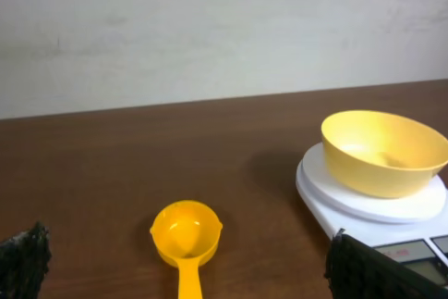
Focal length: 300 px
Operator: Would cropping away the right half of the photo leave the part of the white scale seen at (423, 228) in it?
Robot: no
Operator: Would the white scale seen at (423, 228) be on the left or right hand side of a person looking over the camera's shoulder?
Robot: right
